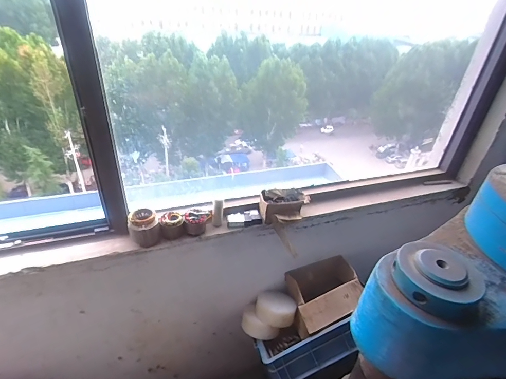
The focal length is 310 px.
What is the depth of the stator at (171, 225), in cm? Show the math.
Opposite edges: (172, 211), (172, 240)
Real span ≈ 9.1 cm
Span in pixels = 240 - 211 = 29 px
Distance from the camera = focal length * real span / span in pixels = 310 * 9.1 / 29 = 97.3 cm
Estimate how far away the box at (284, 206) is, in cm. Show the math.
Opposite edges: (259, 202), (309, 202)
Real span ≈ 17.2 cm
Span in pixels = 309 - 259 = 50 px
Distance from the camera = focal length * real span / span in pixels = 310 * 17.2 / 50 = 106.6 cm
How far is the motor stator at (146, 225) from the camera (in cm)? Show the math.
Opposite edges: (144, 208), (144, 248)
Real span ≈ 12.0 cm
Span in pixels = 248 - 208 = 40 px
Distance from the camera = focal length * real span / span in pixels = 310 * 12.0 / 40 = 93.0 cm
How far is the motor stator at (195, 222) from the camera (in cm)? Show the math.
Opposite edges: (197, 208), (197, 236)
Real span ≈ 9.0 cm
Span in pixels = 236 - 208 = 28 px
Distance from the camera = focal length * real span / span in pixels = 310 * 9.0 / 28 = 99.6 cm
